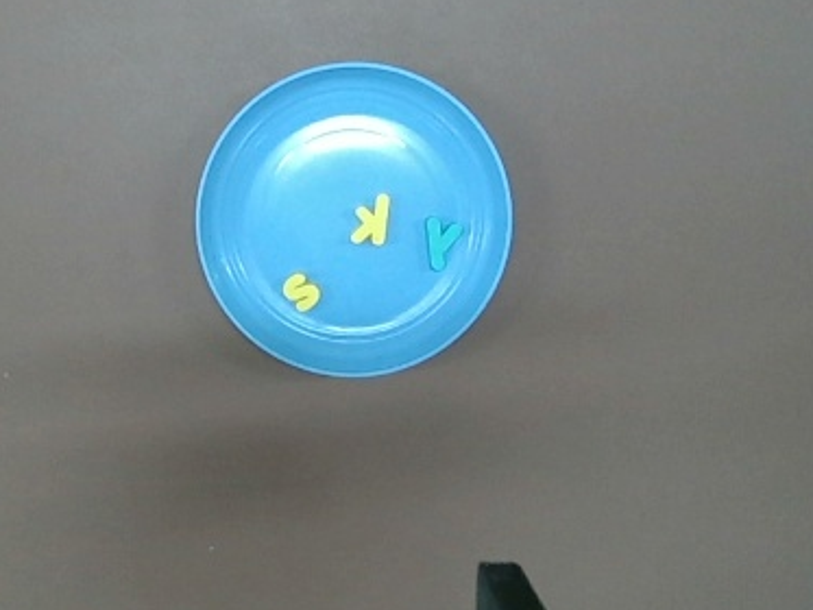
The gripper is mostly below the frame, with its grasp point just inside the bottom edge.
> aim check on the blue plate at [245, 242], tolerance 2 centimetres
no
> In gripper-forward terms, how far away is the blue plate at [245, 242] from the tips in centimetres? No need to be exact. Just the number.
38
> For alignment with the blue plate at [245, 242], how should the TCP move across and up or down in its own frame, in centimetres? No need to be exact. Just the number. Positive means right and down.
(-2, -4)
